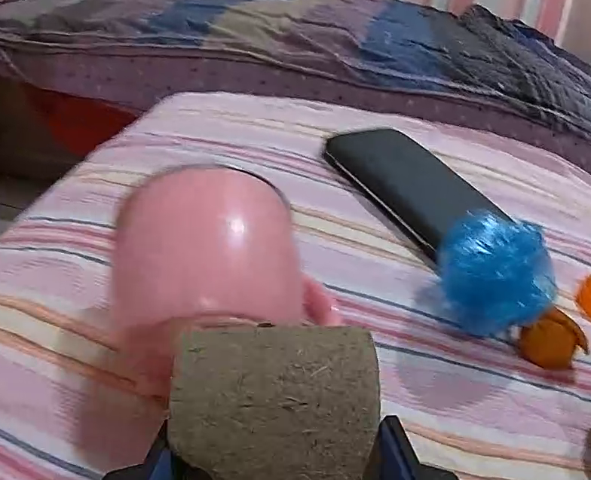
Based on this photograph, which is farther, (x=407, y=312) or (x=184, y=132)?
(x=184, y=132)

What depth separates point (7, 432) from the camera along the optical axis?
14.0 centimetres

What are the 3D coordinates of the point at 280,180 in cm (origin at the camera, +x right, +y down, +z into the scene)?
(-1.0, -4.1, 31.7)

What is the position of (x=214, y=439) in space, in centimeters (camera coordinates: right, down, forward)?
(-1.8, 4.3, 9.5)

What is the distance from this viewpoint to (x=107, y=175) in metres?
0.300

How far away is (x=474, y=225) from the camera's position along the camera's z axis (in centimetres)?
21.6

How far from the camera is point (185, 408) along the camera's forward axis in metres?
0.099

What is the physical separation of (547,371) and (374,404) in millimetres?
157

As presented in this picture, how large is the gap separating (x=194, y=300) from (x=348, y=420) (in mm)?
63

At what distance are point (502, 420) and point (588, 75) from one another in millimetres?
1761

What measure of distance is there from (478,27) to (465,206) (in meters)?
1.746

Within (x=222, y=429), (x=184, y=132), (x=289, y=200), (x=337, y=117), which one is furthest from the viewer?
(x=337, y=117)

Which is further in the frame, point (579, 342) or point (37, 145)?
point (37, 145)

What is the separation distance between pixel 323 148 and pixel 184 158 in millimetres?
103

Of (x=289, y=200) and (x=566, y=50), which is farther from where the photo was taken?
(x=566, y=50)

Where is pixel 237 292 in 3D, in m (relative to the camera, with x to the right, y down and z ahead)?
(-0.018, 0.016, 0.145)

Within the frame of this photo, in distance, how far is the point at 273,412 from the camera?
3.92 inches

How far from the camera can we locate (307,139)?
0.373m

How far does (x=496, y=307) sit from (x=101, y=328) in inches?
6.96

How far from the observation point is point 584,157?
0.758m

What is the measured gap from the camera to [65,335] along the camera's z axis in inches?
7.24

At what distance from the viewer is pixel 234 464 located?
0.093m

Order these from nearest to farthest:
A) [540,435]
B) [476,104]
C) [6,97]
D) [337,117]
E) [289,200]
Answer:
[540,435] → [289,200] → [337,117] → [476,104] → [6,97]
